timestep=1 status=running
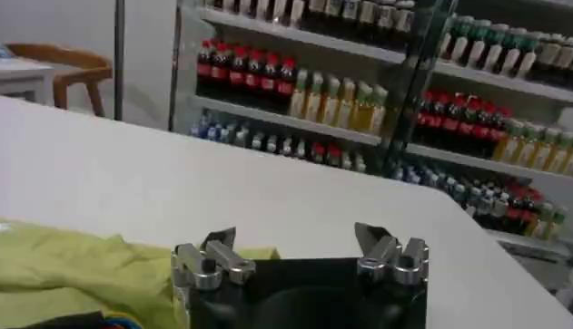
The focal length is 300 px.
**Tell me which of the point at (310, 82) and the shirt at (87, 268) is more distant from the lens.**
Between the point at (310, 82) and the shirt at (87, 268), the object deeper in the scene is the point at (310, 82).

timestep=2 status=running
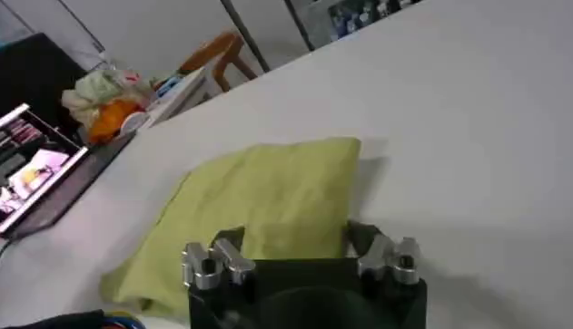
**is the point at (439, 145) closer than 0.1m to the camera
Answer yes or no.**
no

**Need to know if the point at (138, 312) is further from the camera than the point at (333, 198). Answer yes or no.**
yes

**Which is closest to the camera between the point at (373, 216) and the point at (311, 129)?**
In the comparison between the point at (373, 216) and the point at (311, 129), the closer to the camera is the point at (373, 216).

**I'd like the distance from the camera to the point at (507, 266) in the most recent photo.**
The point at (507, 266) in the most recent photo is at a depth of 0.16m.

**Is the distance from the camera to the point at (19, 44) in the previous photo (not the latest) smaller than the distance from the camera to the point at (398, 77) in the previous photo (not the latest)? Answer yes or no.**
no

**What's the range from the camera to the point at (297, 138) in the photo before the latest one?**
Seen from the camera, the point at (297, 138) in the photo before the latest one lies at a depth of 1.59m.

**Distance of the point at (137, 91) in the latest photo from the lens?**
From where the picture was taken, the point at (137, 91) in the latest photo is about 1.03m away.

